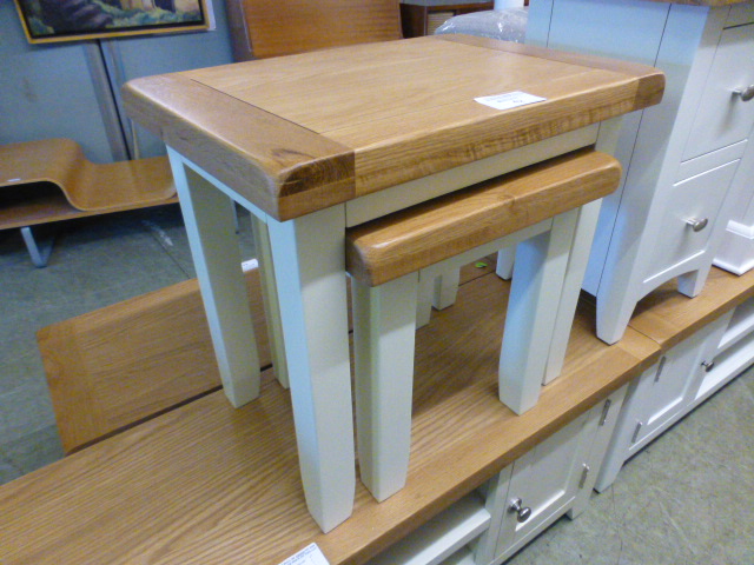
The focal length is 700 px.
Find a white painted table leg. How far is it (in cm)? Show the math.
Pixel: (317, 357)
Endpoints: (305, 215), (331, 529)
Size in pixels = sqrt((331 - 305)^2 + (529 - 215)^2) = 315 px
Actual size: about 37.8 cm
Distance = focal length * actual size / size in pixels = 700 * 37.8 / 315 = 84.0 cm
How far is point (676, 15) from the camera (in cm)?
105.9
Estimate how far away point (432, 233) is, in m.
0.824
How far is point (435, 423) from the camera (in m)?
1.196
